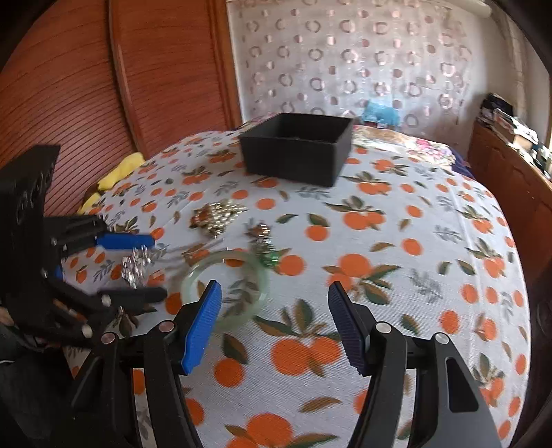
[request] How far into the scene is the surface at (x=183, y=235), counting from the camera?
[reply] 21.3 cm.
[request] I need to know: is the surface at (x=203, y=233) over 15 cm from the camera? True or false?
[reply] True.
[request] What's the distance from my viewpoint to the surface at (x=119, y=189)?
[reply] 33.0 cm.
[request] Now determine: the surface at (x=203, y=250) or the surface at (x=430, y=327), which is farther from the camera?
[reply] The surface at (x=203, y=250).
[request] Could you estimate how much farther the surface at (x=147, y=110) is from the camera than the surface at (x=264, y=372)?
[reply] 62.7 cm.
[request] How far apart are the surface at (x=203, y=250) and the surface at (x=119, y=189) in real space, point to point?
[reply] 29.3 cm.
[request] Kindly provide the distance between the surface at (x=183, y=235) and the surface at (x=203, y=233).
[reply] 2.4 cm.
